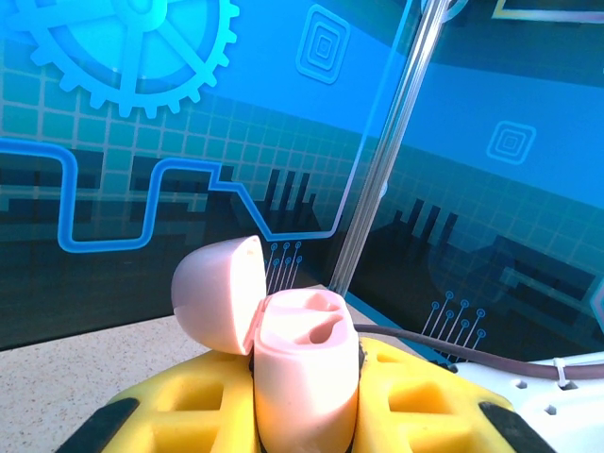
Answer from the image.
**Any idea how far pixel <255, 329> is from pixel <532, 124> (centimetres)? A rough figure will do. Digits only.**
80

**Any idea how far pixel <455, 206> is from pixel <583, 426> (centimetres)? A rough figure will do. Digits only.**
67

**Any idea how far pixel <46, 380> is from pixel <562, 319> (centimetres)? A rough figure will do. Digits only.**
84

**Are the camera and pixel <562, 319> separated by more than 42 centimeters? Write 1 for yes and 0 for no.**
1

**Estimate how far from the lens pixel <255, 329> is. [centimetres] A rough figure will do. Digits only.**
7

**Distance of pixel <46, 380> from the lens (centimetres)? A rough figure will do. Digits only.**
48

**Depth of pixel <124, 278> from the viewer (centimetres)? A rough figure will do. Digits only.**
59

